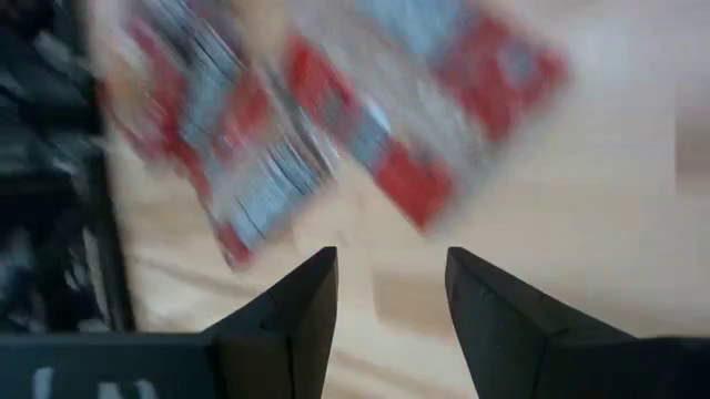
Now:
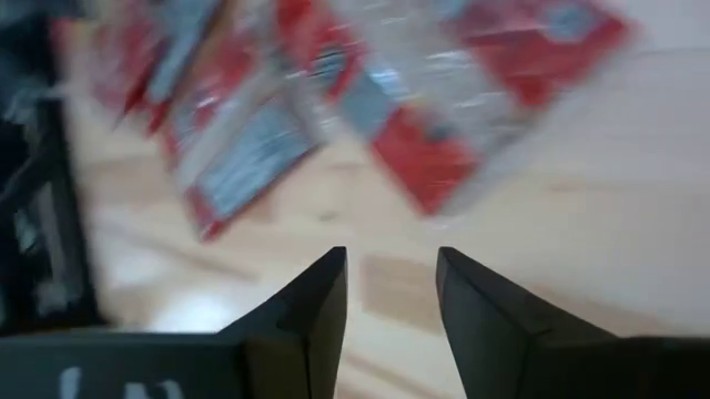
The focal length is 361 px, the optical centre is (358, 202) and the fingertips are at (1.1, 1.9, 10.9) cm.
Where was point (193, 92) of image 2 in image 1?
[220, 136]
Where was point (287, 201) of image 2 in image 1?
[307, 228]
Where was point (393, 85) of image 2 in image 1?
[385, 121]
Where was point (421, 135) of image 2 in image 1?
[412, 161]
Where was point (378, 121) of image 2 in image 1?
[376, 151]
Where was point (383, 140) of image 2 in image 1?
[381, 167]
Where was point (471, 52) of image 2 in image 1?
[445, 91]
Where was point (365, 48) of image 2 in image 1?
[360, 90]
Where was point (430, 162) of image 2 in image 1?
[422, 184]
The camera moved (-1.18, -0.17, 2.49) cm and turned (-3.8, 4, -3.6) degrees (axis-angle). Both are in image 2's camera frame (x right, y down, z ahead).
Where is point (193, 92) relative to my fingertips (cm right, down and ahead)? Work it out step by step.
Same point in image 1: (220, 136)
Lens distortion: small
With the camera's turn undone = (220, 136) rotated by (3.8, -4, 3.6) degrees = (193, 99)
Shift in y = 99 − 92 = 7 px, too small to triangulate
Estimated depth ≈ 26.7 cm
Right of the camera = (x − centre x) × depth / focal length = (193 − 358) × 26.7 / 361 = -12.2 cm
Down from the camera = (y − centre y) × depth / focal length = (92 − 202) × 26.7 / 361 = -8.1 cm
Offset = (right, down, depth) − fingertips = (-12.2, -8.1, 26.7) − (1.1, 1.9, 10.9) = (-13.3, -10.0, 15.8) cm
Between the fingers? no
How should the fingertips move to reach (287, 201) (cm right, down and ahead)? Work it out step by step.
Same point in image 1: (307, 228)
Lens distortion: small
With the camera's turn undone = (307, 228) rotated by (3.8, -4, 3.6) degrees = (280, 200)
Shift in x = 280 − 287 = -7 px, too small to triangulate
Estimated depth ≈ 22.2 cm
Right of the camera = (x − centre x) × depth / focal length = (287 − 358) × 22.2 / 361 = -4.4 cm
Down from the camera = (y − centre y) × depth / focal length = (201 − 202) × 22.2 / 361 = -0.1 cm
Offset = (right, down, depth) − fingertips = (-4.4, -0.1, 22.2) − (1.1, 1.9, 10.9) = (-5.5, -2.0, 11.3) cm
Between the fingers? no
